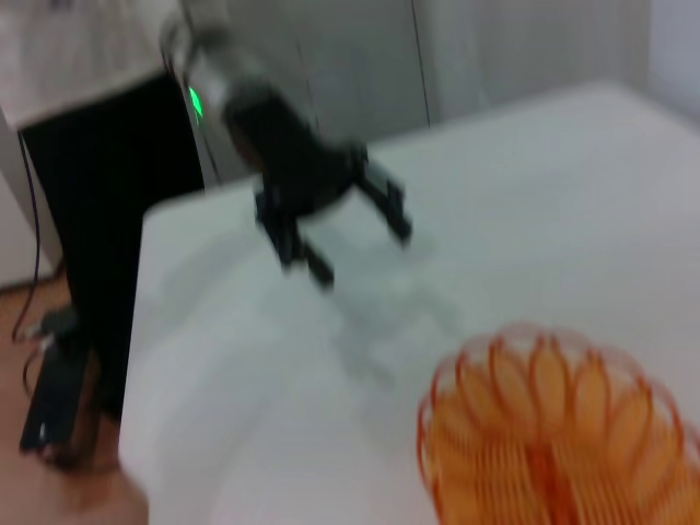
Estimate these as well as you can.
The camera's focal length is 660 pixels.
> Measure the straight-line distance from the brown floor located at (77, 498) to the dark box located at (49, 406). Give it in cm.
23 cm
> How much distance separates the camera from the spot at pixel (102, 415), in cm?
156 cm
> the camera and the brown floor located at (77, 498) more than 200 cm apart? Write 1 for yes and 0 for no.
0
> What depth does the camera see the dark box located at (49, 406) at, in cm?
150 cm
> From the camera, how far is the spot at pixel (605, 439), in cm?
37 cm
> Compared with the spot at pixel (55, 340), is the spot at pixel (681, 366) closer to the camera? Write 1 for yes and 0 for no.
1
